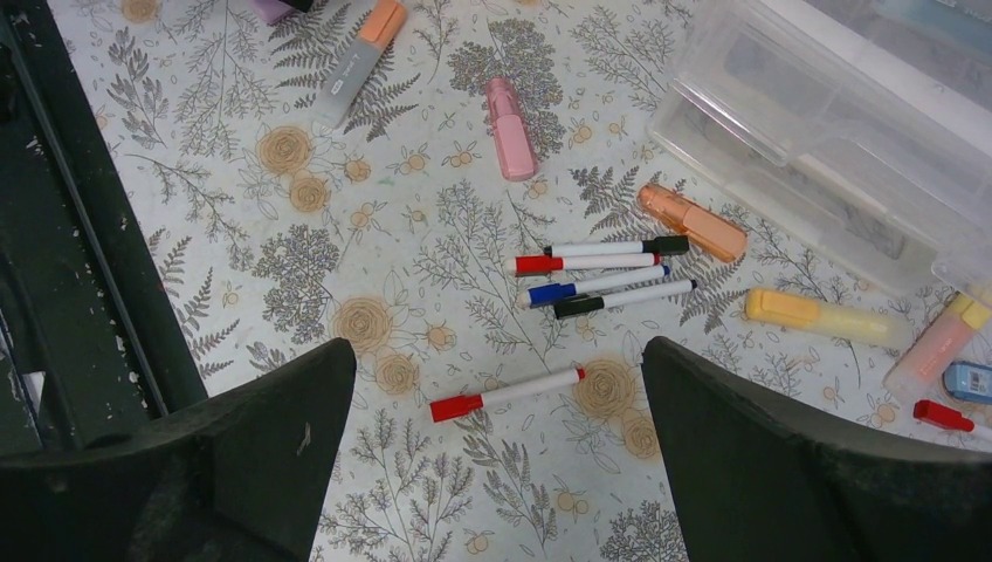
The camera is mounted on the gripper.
When the pink highlighter seen at (x=515, y=151) is pulled away from the yellow highlighter seen at (x=773, y=307), which side of the pink highlighter seen at (x=515, y=151) goes first, right or left?
Left

If an object sitting exactly at the photo's centre swapped places with the yellow highlighter seen at (x=773, y=307), which way would the yellow highlighter seen at (x=773, y=307) move, left or right?
Left

